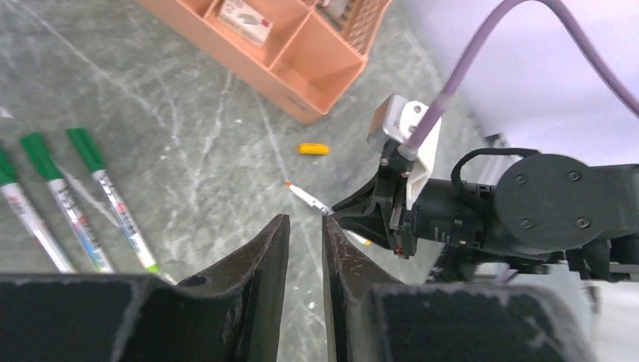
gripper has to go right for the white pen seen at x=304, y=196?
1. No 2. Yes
1

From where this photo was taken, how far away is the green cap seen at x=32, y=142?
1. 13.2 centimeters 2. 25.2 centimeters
2

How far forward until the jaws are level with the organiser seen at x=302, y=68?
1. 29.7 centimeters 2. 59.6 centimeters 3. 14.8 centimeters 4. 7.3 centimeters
1

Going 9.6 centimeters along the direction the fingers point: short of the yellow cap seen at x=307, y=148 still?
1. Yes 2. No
1

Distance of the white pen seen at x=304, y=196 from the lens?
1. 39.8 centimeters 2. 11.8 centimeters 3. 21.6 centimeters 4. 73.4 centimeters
1

